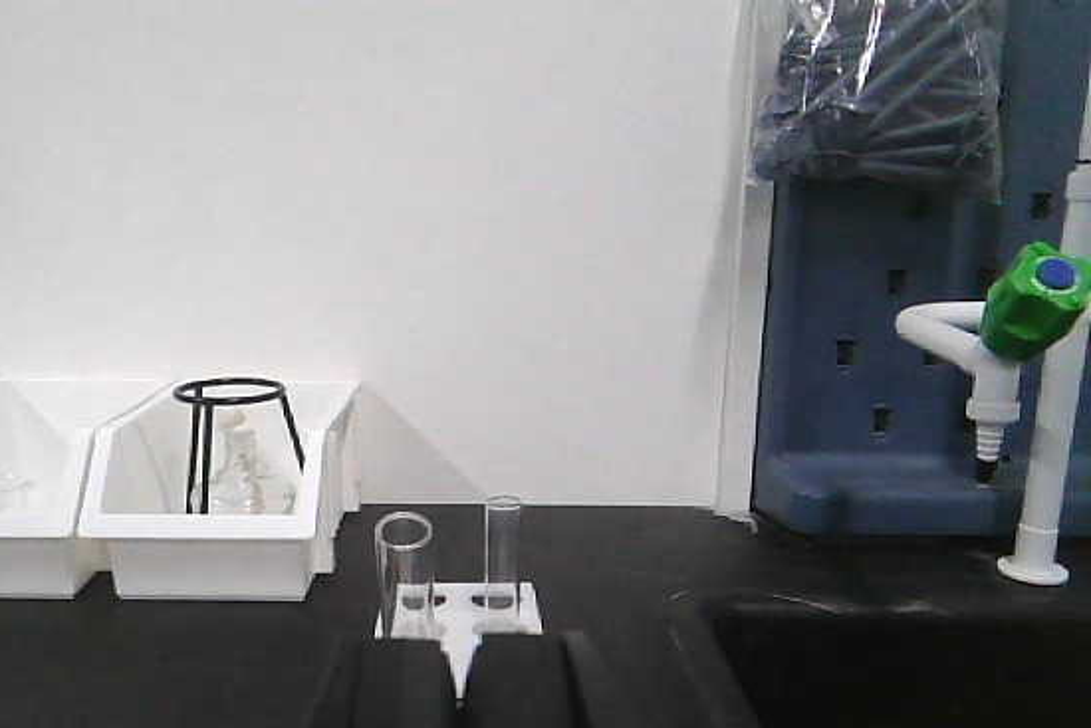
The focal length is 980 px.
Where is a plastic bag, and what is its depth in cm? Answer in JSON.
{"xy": [885, 90], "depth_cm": 68.6}
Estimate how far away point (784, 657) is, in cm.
65.4
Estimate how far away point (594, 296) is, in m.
0.821
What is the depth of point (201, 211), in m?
0.813
